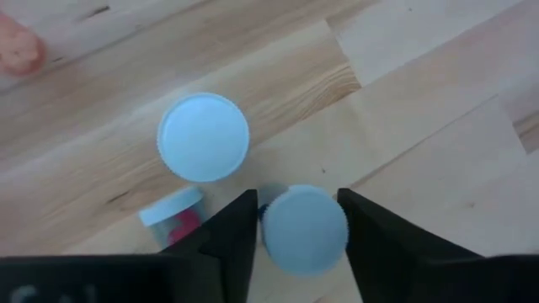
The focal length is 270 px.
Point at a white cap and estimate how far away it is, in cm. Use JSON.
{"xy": [203, 134], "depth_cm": 7.6}
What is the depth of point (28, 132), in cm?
12.4
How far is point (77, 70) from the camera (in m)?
0.128
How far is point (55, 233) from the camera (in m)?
0.124
